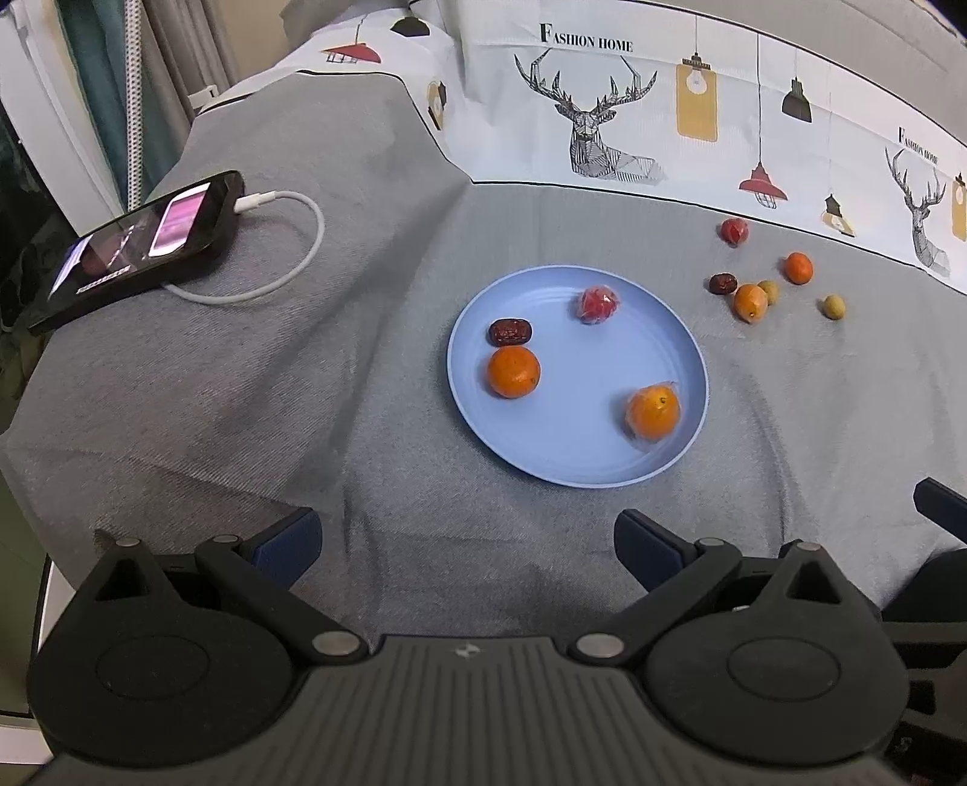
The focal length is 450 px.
Which of the orange fruit near (512, 369) or the charging phone could be slid right, as the camera sees it, without getting any closer to the other? Answer: the orange fruit
Which of the orange fruit near (512, 369) or the charging phone leaves more empty space between itself and the top of the image? Answer: the orange fruit
Suppose a coordinate system puts the charging phone at a higher x than the orange fruit near (512, 369). Toward which image side, right or left, does x increase? Answer: left
If you could just squeeze the blue plate near (569, 435) through an opening, would the orange fruit near (512, 369) make it through that same opening? Answer: yes
Standing equally far from each, which of the blue plate near (569, 435) or the orange fruit near (512, 369) would call for the longer focal length to fill the shot? Answer: the orange fruit
If both were identical tools, which would look smaller to this wrist camera, the orange fruit near (512, 369) or the charging phone? Answer: the orange fruit
